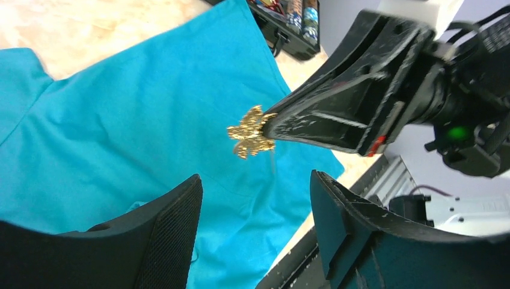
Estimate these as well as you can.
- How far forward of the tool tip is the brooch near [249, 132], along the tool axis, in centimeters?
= 4.0
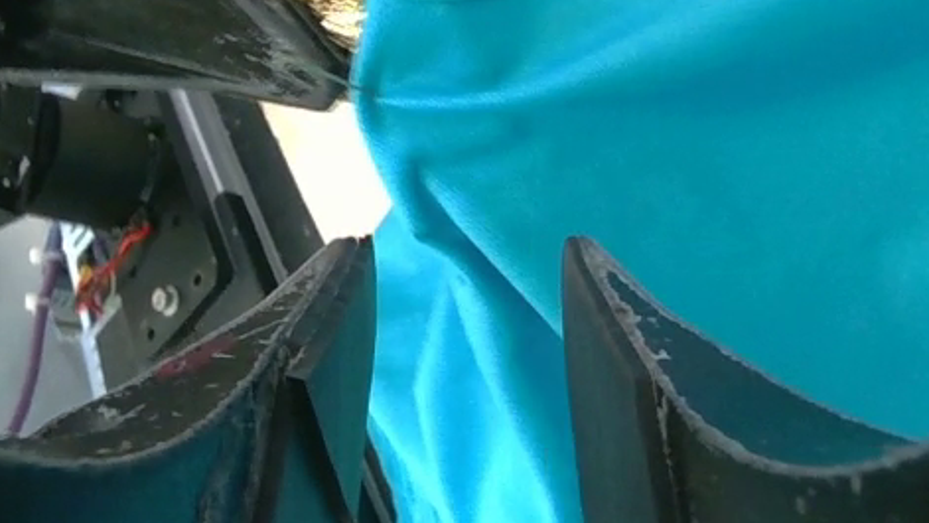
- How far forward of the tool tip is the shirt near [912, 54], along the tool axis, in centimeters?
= 7.7
